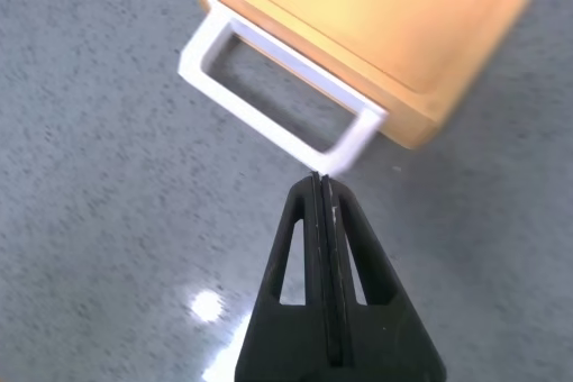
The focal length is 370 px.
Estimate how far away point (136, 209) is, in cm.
30.4
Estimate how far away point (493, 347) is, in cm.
26.5
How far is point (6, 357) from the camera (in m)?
0.306
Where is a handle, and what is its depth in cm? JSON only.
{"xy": [224, 24], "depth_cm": 26.1}
